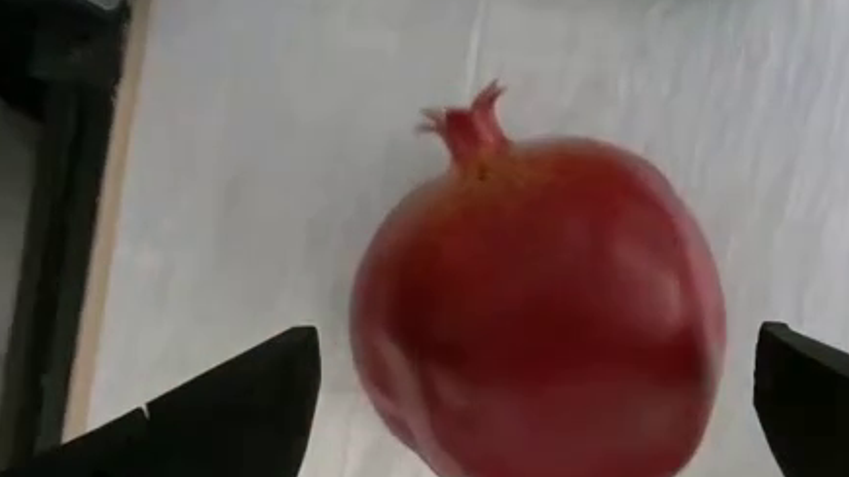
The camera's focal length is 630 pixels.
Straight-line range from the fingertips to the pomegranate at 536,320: 8 millimetres.
